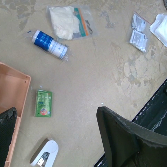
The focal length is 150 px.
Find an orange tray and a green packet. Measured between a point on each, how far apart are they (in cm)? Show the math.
Orange tray: pixel (5, 87), depth: about 31.8 cm
Green packet: pixel (43, 103), depth: about 32.5 cm
Gap in the image plane: about 8.9 cm
Depth gap = 32.5 - 31.8 = 0.7 cm
Straight-line distance = sqrt(gap in the image plane^2 + depth gap^2) = sqrt(8.9^2 + 0.7^2) = 8.9 cm
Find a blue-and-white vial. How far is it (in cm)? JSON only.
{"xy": [50, 44], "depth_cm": 33.6}
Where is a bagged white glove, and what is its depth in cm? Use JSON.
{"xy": [71, 26], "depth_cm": 37.8}
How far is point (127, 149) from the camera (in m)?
0.09
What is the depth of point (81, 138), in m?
0.36
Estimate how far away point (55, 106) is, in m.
0.35
